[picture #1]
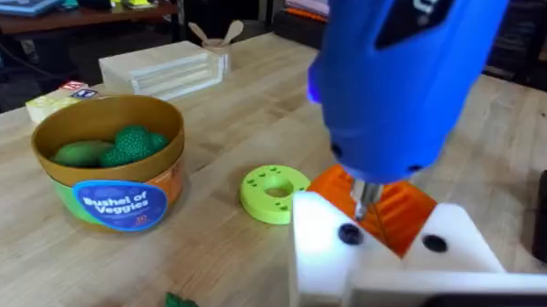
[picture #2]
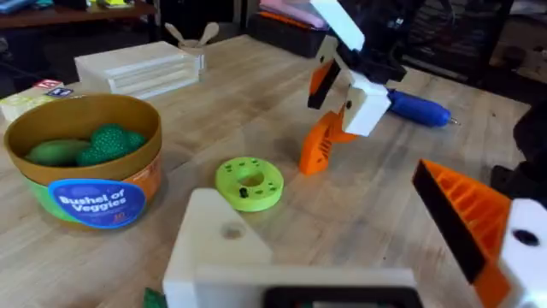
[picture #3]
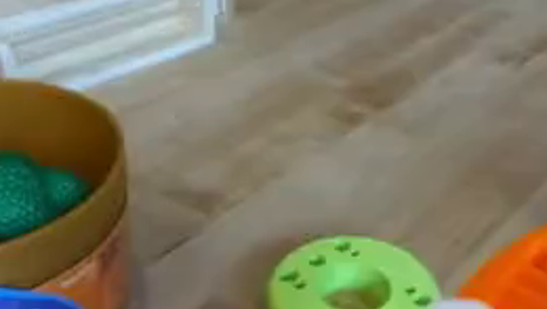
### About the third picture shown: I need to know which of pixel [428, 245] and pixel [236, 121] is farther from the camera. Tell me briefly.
My answer is pixel [236, 121].

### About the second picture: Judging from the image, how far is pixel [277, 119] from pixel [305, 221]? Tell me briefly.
It comes to 0.250 m.

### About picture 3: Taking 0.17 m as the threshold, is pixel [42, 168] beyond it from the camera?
Yes

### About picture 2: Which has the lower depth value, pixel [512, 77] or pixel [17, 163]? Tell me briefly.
Pixel [17, 163] is in front.

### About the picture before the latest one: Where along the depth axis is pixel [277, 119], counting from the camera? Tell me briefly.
It's about 0.578 m away.

